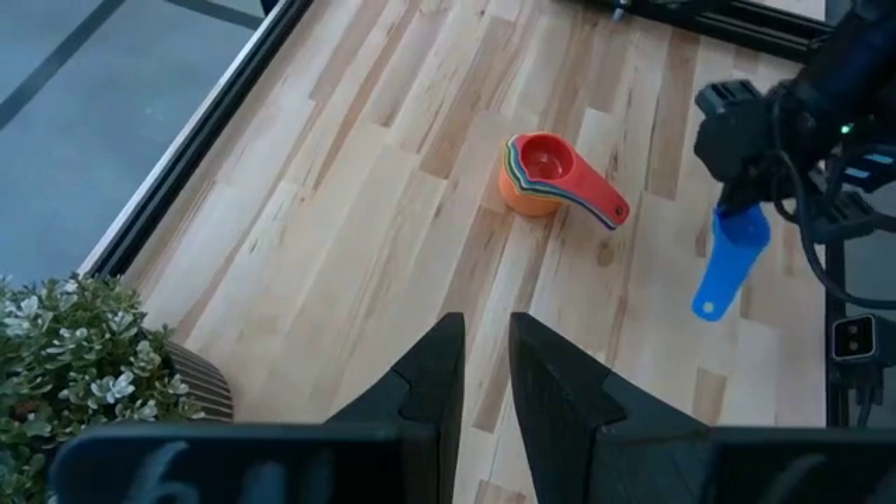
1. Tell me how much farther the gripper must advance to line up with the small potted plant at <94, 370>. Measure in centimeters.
~11.3 cm
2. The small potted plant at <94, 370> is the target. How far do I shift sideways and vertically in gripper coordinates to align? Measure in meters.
left by 0.207 m, then down by 0.088 m
